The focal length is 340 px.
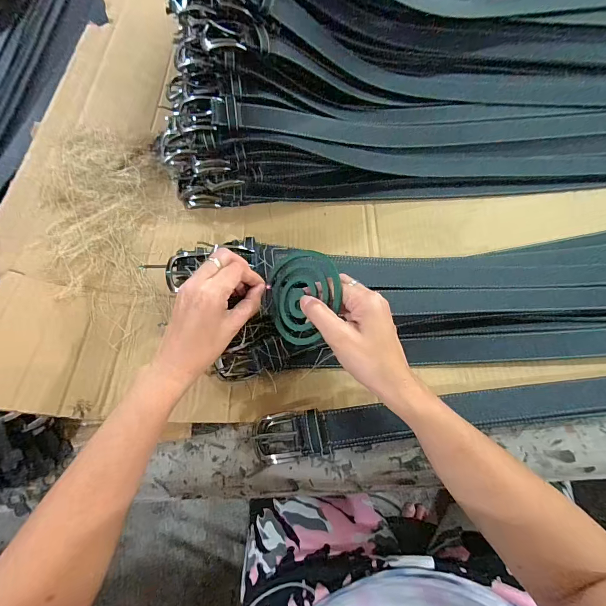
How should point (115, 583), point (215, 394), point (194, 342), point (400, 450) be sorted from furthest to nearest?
point (115, 583)
point (215, 394)
point (400, 450)
point (194, 342)

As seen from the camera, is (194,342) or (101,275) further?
(101,275)

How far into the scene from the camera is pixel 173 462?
364 millimetres

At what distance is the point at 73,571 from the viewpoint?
0.24 metres

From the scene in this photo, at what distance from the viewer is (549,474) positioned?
340mm

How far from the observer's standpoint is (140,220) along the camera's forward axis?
46.5 centimetres

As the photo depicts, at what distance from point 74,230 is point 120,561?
998 millimetres

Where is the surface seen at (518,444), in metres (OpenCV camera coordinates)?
(0.225, 0.147, 0.351)

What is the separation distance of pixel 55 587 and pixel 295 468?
0.20 m

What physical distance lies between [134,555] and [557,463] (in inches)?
43.83

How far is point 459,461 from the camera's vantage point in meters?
0.28

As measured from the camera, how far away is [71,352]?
1.210 feet

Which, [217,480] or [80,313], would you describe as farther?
[80,313]

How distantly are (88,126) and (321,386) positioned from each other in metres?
0.51

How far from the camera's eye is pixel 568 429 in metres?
0.35

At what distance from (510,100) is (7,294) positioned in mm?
712

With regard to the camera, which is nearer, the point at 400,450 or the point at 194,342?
the point at 194,342

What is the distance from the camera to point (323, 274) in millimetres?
322

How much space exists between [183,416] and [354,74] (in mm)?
518

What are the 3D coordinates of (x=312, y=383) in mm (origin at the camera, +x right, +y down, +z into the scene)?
(11, 93, 392)

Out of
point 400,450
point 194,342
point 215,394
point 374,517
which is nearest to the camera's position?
point 194,342

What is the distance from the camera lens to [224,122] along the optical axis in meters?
0.41

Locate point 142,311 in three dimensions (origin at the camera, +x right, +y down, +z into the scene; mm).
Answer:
(-197, 10, 415)
